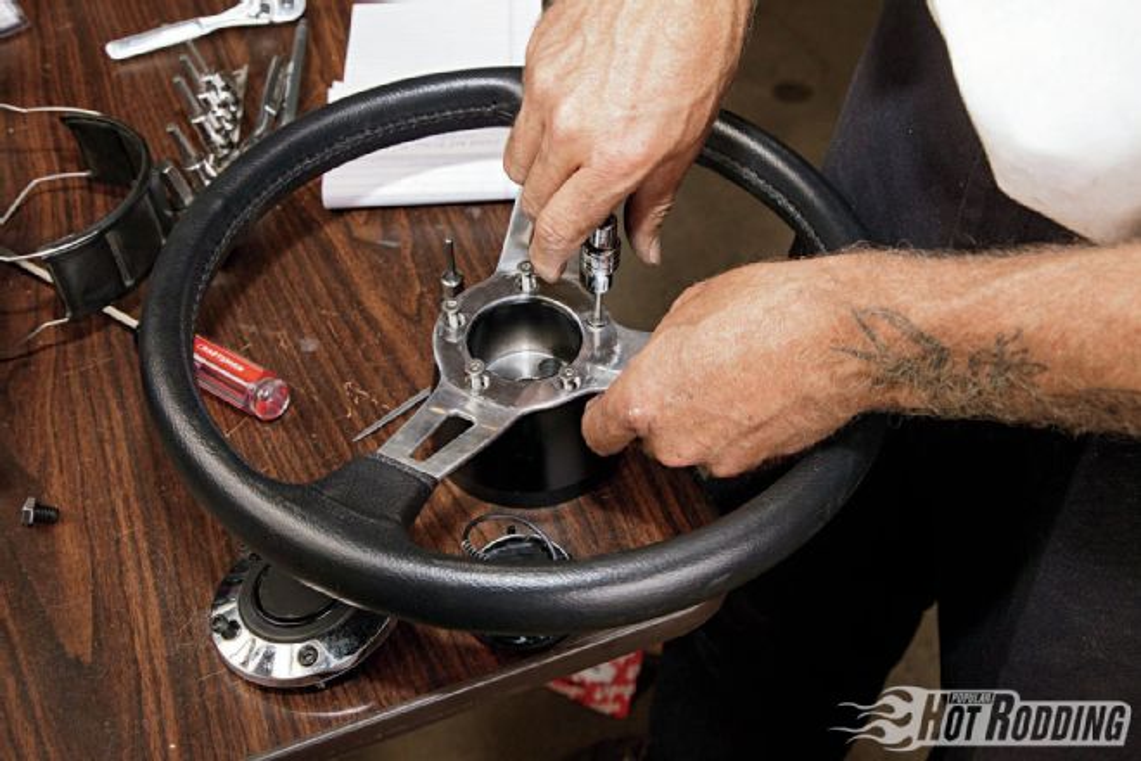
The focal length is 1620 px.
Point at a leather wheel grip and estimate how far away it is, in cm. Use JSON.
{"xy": [384, 490], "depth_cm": 78.1}
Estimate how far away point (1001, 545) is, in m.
0.953
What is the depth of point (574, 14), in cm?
91.8
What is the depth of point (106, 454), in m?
0.913
